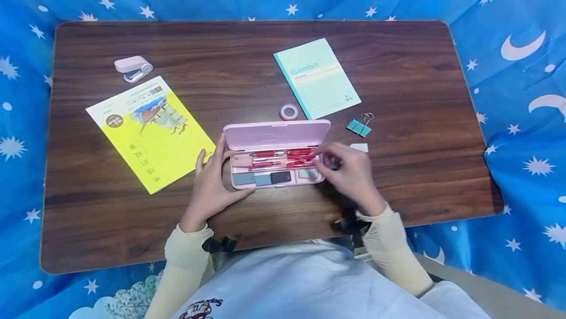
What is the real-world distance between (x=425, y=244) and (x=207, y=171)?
0.754 m

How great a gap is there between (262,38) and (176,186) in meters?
0.443

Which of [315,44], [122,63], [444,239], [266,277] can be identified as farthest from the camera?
[444,239]

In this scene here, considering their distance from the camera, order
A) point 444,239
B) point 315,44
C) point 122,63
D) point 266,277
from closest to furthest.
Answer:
1. point 266,277
2. point 122,63
3. point 315,44
4. point 444,239

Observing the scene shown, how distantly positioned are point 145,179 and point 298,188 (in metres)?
0.318

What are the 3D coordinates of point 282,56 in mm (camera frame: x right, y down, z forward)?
(7, -282, 524)

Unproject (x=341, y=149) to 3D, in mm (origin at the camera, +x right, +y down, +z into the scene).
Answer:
(109, -18, 376)

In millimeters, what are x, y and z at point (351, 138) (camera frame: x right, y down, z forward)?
(172, -56, 507)

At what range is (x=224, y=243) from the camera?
1.347ft

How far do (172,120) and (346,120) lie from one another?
39.8cm

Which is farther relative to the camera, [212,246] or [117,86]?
[117,86]

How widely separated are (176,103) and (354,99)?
41.5cm

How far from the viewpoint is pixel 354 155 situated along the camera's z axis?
363 millimetres

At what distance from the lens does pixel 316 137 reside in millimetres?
469

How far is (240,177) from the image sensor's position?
0.451 m

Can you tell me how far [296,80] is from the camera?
51.2 cm

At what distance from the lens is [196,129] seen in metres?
0.466

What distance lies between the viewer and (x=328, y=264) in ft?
1.349

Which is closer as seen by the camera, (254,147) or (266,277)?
(266,277)

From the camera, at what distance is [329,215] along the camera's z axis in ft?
1.527

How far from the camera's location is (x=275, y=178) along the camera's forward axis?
457 millimetres

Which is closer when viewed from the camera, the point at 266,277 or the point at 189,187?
the point at 266,277

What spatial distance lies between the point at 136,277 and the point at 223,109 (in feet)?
1.602
